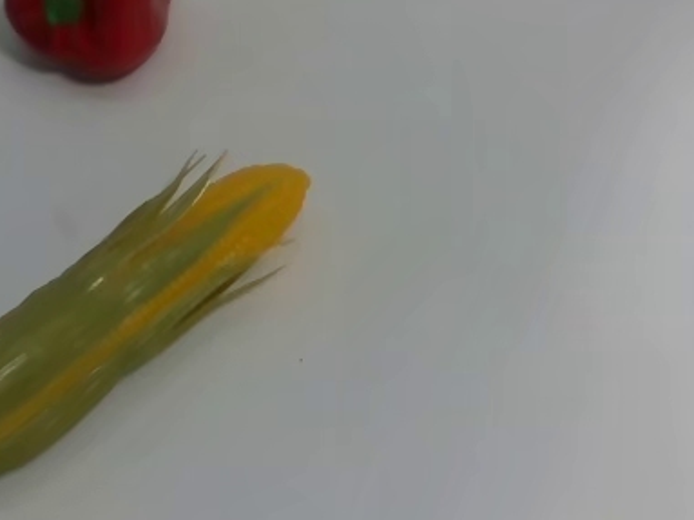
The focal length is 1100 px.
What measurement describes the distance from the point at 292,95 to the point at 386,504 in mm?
215

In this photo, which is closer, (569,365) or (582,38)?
(569,365)

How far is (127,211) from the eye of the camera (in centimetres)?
48.8

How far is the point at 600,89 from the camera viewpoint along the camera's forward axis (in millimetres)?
545

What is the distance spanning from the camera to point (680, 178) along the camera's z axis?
511 millimetres

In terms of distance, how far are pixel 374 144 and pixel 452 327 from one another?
4.19 inches

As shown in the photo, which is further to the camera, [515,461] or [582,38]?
[582,38]

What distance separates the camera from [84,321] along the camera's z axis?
1.346 ft

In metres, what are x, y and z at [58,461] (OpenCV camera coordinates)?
(-0.107, 0.075, 0.416)

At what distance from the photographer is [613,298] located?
1.541ft

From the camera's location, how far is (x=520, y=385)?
1.454 feet

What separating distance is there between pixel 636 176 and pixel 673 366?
0.102m

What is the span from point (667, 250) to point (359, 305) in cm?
13.9

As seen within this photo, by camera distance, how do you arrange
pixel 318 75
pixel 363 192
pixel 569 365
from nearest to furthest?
pixel 569 365, pixel 363 192, pixel 318 75

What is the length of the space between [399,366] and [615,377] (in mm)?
86

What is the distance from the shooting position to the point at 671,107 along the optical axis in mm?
538

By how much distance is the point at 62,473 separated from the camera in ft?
1.357

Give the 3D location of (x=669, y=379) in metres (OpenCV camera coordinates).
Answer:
(0.129, 0.048, 0.447)

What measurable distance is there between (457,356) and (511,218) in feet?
0.255

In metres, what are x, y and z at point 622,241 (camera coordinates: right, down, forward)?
(0.121, -0.008, 0.488)

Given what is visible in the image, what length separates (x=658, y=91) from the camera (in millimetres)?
545

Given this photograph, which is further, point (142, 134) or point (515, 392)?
point (142, 134)

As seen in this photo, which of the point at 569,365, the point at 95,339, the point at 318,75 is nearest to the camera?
the point at 95,339
